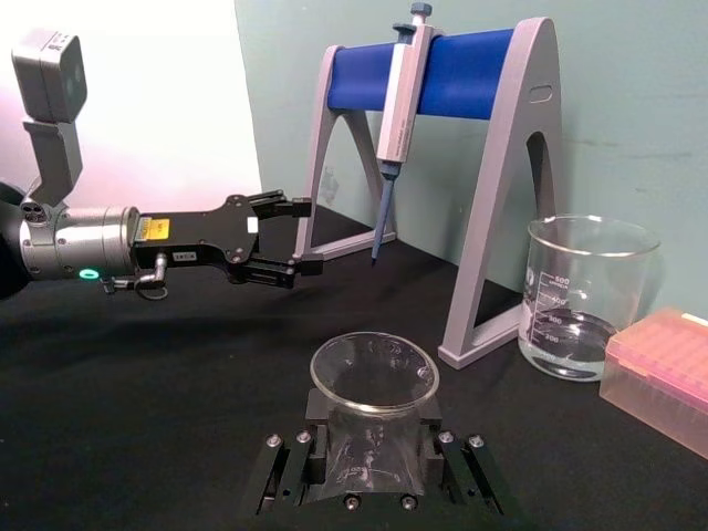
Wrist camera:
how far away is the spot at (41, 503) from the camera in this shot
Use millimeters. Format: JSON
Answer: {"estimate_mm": 274}
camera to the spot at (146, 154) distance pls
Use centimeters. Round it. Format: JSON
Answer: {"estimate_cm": 96}
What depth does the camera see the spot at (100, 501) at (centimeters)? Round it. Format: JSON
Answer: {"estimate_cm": 27}
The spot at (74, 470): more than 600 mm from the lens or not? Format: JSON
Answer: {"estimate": false}
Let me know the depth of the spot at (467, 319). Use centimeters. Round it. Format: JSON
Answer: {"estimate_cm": 37}
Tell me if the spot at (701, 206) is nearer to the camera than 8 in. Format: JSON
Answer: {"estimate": false}
